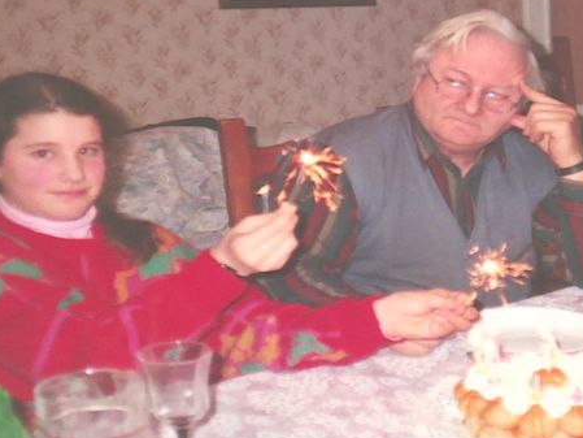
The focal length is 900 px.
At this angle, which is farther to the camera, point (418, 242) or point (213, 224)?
point (213, 224)

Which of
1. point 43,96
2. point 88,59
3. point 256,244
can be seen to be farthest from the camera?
point 88,59

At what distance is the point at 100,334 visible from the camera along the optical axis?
1188mm

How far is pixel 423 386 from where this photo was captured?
1.17 meters

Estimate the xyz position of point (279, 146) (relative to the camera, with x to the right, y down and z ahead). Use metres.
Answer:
(-0.02, -0.14, 1.77)

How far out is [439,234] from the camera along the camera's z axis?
1.82m

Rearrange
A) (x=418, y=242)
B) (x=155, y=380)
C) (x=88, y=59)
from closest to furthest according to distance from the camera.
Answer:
(x=155, y=380) → (x=418, y=242) → (x=88, y=59)

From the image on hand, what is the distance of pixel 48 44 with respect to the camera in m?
3.22

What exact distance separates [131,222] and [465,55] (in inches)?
29.6

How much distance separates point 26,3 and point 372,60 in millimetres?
1510

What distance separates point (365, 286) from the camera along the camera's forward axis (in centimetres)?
185

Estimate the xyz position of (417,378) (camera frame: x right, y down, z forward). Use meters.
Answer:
(0.17, 0.21, 1.20)

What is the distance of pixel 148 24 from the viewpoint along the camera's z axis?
3.40 meters

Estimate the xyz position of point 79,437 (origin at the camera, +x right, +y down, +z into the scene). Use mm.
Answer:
(-158, 163, 669)

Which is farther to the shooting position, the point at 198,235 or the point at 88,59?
the point at 88,59

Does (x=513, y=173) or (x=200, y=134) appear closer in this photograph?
(x=513, y=173)

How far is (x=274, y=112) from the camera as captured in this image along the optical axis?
3.74m

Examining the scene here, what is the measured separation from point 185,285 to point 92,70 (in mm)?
2335

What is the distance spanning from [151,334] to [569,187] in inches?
37.4

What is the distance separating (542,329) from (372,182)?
72cm

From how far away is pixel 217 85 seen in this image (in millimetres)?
3592

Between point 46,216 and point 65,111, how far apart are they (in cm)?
16

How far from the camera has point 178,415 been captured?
33.8 inches
